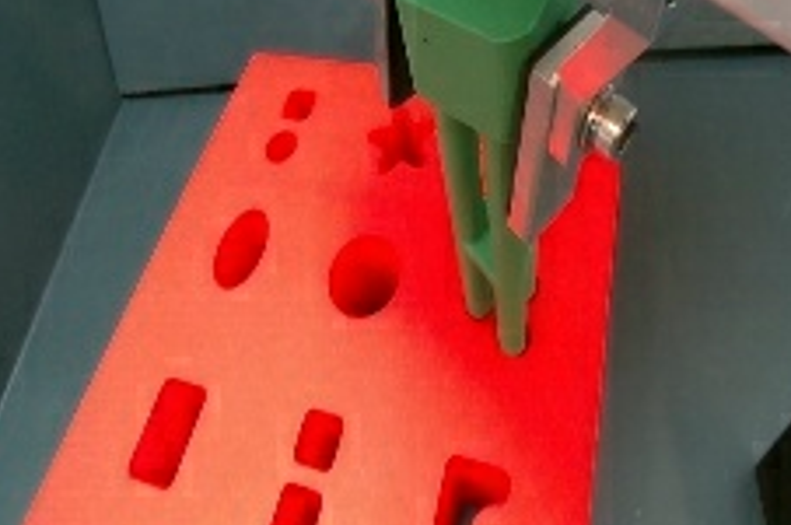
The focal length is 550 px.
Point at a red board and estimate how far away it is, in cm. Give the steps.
Location: (208, 323)
Endpoints: (146, 274), (593, 475)
Span in pixels = √((593 - 146)² + (475 - 274)²) = 490 px
Actual span ≈ 22.8 cm
Distance = focal length × actual span / span in pixels = 550 × 22.8 / 490 = 25.6 cm
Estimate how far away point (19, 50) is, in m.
0.352
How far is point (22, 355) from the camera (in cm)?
33.1
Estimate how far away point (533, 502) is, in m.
0.208
